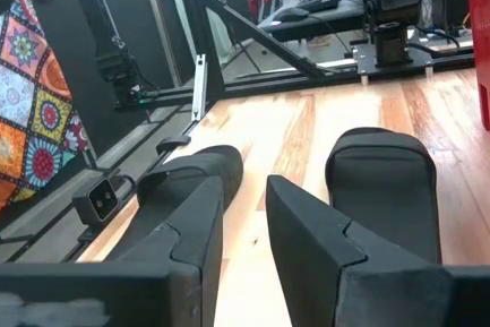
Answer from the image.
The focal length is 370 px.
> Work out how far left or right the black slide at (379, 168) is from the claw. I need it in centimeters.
15.3 centimeters right, approximately.
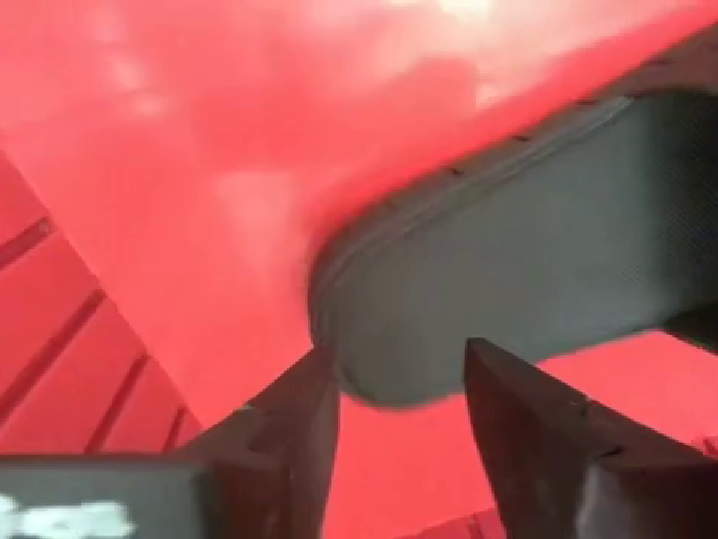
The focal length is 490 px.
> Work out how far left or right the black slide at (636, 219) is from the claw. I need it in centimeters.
8.6 centimeters right, approximately.
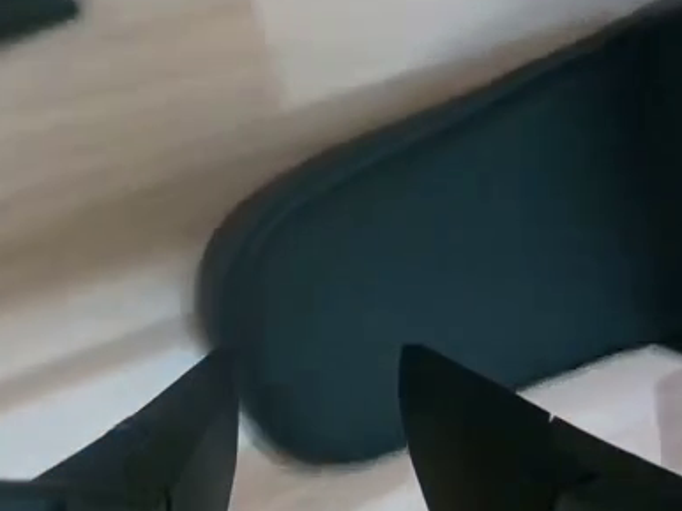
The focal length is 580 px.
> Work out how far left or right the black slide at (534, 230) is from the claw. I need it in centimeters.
6.2 centimeters right, approximately.
